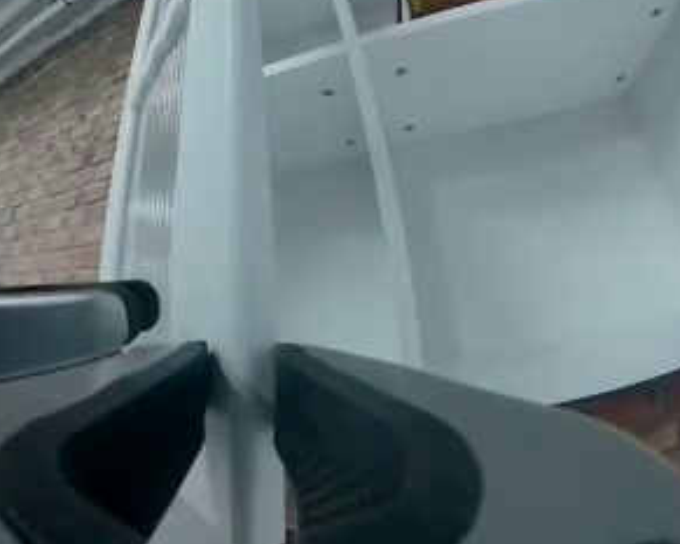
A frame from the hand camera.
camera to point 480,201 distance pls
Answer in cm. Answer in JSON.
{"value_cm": 49.7}
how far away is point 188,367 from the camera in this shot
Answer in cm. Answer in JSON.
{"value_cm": 10.7}
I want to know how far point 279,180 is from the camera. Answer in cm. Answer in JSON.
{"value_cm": 54.6}
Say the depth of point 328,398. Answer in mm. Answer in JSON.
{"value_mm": 98}
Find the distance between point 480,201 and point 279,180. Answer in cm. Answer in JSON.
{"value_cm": 30.2}
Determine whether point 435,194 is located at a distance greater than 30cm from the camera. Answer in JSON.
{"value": true}
